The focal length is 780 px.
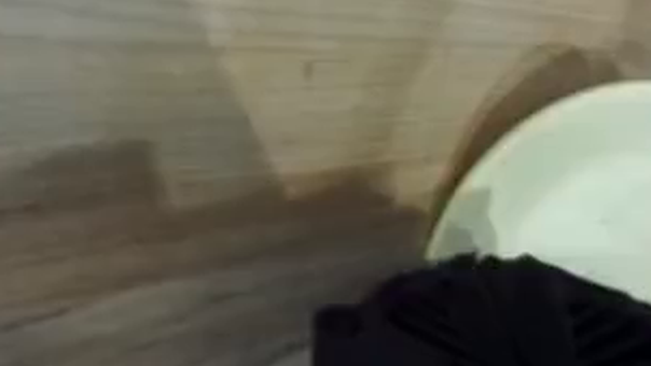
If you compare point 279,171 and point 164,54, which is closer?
point 164,54

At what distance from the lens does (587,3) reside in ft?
0.72

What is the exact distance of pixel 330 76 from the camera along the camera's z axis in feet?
0.54

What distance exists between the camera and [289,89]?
6.19 inches

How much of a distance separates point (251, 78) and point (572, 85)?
0.374 ft

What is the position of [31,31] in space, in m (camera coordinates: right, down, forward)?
(-0.045, -0.023, 0.120)

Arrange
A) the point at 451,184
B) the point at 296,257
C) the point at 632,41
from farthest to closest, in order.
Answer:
1. the point at 632,41
2. the point at 451,184
3. the point at 296,257

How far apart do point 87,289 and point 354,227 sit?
0.218 feet

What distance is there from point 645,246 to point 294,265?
11.0 centimetres

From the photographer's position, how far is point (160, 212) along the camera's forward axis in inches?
5.71

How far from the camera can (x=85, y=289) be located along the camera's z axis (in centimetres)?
13.9

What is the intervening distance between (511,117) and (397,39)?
0.05m

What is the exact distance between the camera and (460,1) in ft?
0.60

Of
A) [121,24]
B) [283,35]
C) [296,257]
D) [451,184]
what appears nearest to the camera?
[121,24]

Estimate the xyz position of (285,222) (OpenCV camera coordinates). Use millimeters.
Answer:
(-9, 9, 167)

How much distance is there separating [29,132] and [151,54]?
0.03 m

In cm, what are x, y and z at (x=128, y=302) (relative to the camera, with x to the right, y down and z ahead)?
(-3.7, 2.3, 14.6)

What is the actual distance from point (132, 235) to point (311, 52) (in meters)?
0.05

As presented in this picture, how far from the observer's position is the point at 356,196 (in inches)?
7.07

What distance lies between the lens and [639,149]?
0.715ft

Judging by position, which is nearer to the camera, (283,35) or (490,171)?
(283,35)

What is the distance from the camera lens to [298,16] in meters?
0.15

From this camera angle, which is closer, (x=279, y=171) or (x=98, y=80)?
(x=98, y=80)
